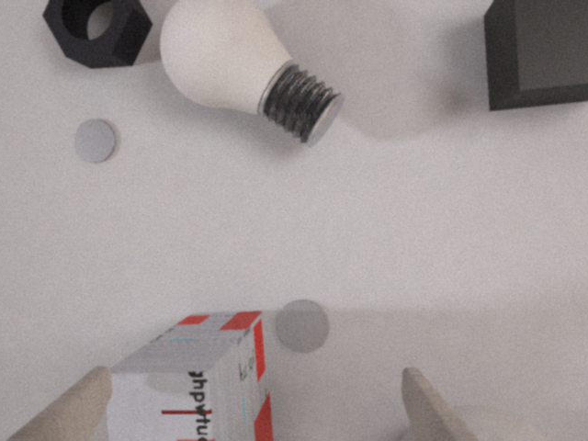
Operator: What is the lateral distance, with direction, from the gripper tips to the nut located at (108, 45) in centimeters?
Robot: left 7.0
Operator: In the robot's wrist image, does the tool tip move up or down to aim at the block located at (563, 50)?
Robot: up
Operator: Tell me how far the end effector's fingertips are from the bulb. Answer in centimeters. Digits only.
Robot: 11.3
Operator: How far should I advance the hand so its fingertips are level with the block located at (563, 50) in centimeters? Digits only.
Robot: 4.3
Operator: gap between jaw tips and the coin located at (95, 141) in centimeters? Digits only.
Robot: 15.2
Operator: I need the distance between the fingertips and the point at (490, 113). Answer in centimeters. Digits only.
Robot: 14.9
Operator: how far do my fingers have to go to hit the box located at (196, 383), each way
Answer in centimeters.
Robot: left 1.9, down 0.3, forward 0.2
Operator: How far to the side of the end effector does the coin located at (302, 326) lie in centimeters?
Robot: right 1.6
